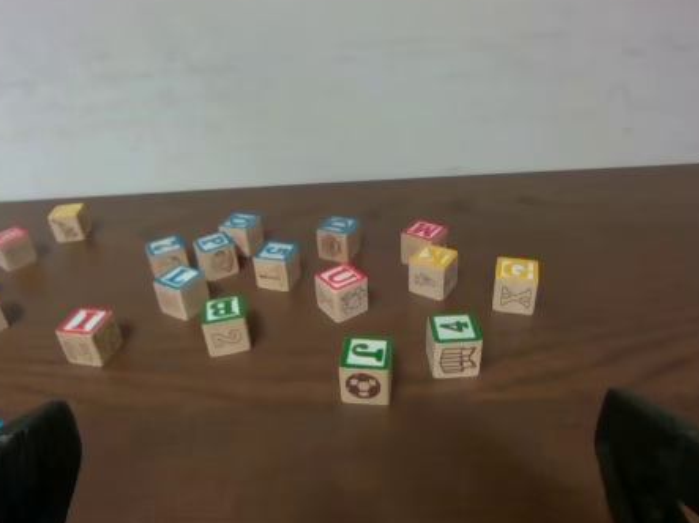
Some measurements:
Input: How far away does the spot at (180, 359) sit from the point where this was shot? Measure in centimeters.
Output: 36.6
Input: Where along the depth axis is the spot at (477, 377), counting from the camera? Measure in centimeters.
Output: 34.0
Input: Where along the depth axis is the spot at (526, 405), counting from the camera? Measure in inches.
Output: 12.5
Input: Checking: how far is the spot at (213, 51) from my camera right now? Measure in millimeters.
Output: 550
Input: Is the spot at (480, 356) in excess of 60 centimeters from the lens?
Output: No.
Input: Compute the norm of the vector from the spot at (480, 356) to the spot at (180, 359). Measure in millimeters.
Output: 212
